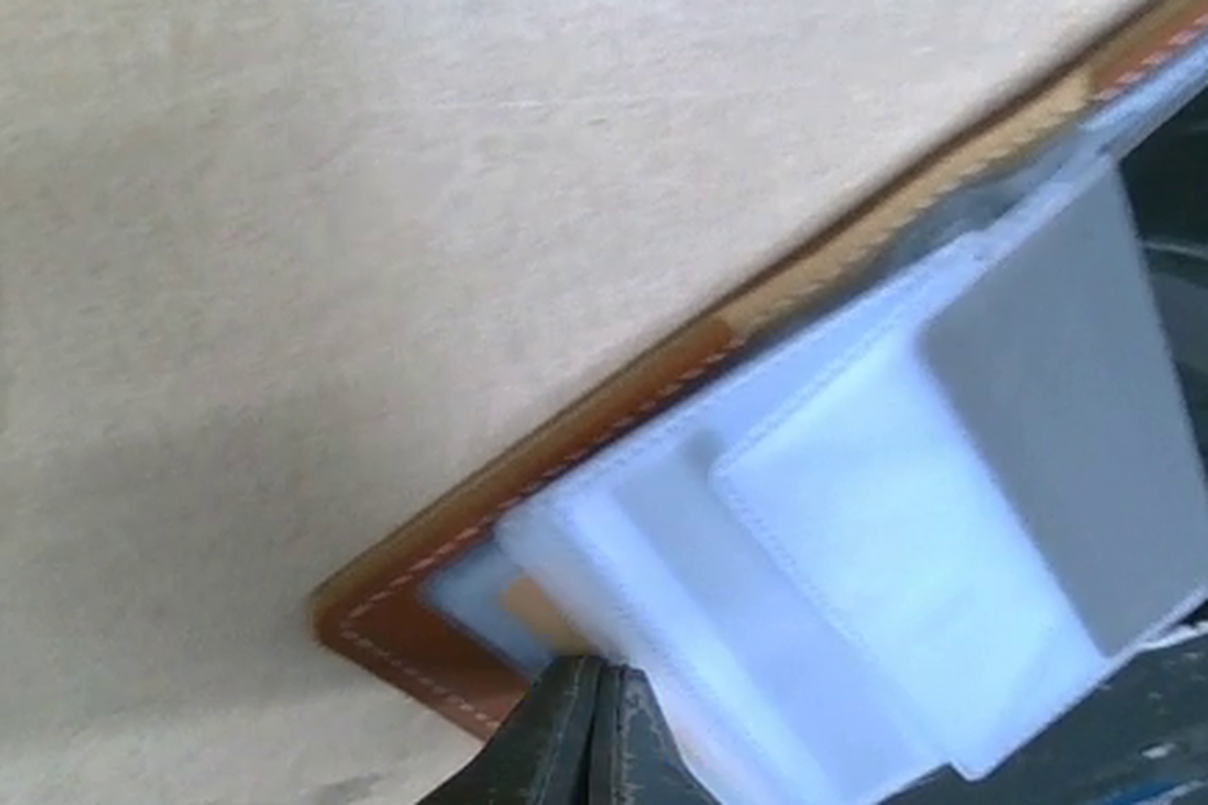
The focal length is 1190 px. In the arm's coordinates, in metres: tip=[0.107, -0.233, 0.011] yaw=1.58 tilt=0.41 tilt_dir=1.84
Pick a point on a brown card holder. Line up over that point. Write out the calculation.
Brown card holder: pixel (385, 629)
Going straight down, the gripper lands at: (576, 641)
Offset right in the image ≈ -0.024 m
Offset up in the image ≈ 0.015 m
Image right, in the arm's axes = (cos(yaw), sin(yaw)) = (cos(1.58), sin(1.58)) = (-0.009, 1.000)
Image up, in the arm's axes = (-sin(yaw), cos(yaw)) = (-1.000, -0.009)
Move = offset right · image right + offset up · image up = -0.024 · (-0.009, 1.000) + 0.015 · (-1.000, -0.009) = (-0.015, -0.024) m
New position = tip + move = (0.107, -0.233) + (-0.015, -0.024) = (0.092, -0.257) m
Distance to move = √((-0.015)² + (-0.024)²) = 0.028 m
Already lined up (within 0.02 m)? 0.028 ≥ 0.02, so no
